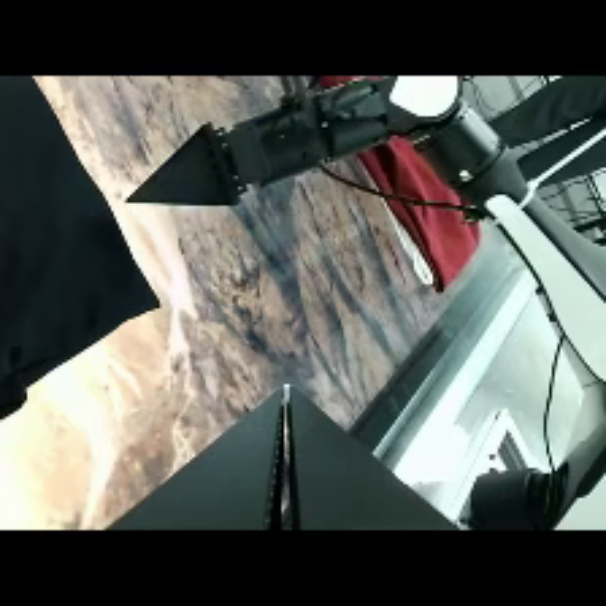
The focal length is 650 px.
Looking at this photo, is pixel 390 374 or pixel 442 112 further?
pixel 390 374

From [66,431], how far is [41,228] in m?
0.15

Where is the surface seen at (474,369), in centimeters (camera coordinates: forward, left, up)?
(95.2, -28.2, -8.3)

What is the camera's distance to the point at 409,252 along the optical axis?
892 millimetres

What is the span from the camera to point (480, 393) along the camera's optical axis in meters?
0.94

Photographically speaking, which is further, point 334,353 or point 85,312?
point 334,353

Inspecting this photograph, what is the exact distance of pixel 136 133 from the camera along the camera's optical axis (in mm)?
588

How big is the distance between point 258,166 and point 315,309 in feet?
0.90

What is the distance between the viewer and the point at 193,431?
554 mm

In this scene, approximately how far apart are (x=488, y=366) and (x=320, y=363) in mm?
387

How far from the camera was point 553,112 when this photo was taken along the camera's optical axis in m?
2.38

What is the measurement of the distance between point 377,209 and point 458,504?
1.276 ft

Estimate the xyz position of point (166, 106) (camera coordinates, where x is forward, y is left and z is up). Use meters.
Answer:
(0.627, 0.112, 0.199)

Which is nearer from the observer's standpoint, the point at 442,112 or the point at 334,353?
the point at 442,112

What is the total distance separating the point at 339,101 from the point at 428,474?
1.634ft

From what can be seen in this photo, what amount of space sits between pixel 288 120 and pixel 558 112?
7.313 feet

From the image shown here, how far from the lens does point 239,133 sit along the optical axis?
0.47m

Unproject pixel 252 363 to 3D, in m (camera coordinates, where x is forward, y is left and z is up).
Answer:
(0.630, 0.029, -0.049)

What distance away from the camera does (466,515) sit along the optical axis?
78.7 cm

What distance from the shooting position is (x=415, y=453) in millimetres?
784

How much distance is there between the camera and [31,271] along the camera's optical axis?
0.47m
